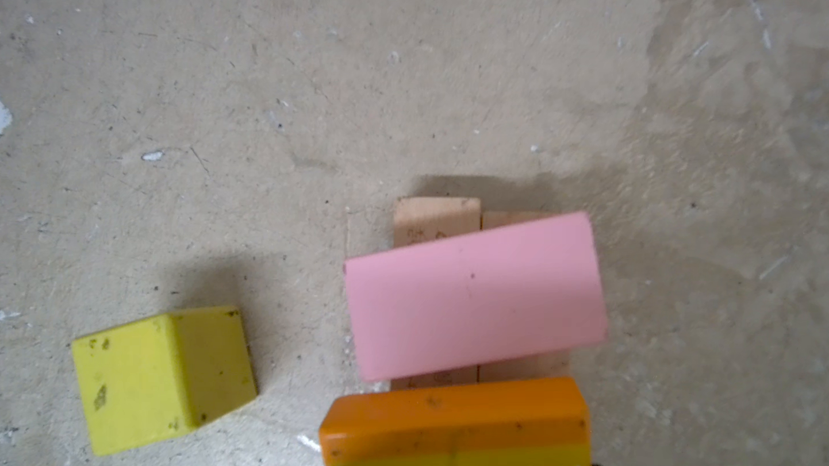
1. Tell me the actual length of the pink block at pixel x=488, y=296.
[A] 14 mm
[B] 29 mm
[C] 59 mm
C
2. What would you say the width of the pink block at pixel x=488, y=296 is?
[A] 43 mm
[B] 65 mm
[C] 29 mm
C
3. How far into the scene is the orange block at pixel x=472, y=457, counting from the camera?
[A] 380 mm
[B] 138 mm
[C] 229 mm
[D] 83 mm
D
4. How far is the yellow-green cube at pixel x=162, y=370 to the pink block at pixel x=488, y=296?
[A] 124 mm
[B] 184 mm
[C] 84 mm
C
